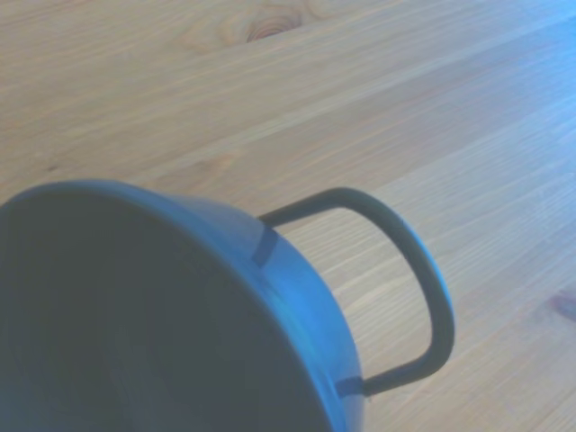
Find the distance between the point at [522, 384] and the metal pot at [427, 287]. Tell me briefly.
About 7.8 inches, straight-line.
